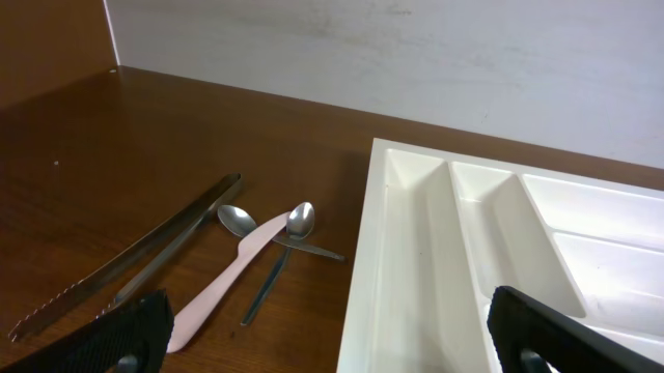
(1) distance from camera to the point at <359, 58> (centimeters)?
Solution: Around 56.2 cm.
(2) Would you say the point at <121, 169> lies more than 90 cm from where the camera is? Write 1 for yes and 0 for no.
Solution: 0
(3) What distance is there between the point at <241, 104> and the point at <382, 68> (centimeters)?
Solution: Around 24.6 cm.
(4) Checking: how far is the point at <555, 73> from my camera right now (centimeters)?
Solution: Around 51.6 cm.
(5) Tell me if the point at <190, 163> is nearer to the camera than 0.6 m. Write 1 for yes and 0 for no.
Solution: 1
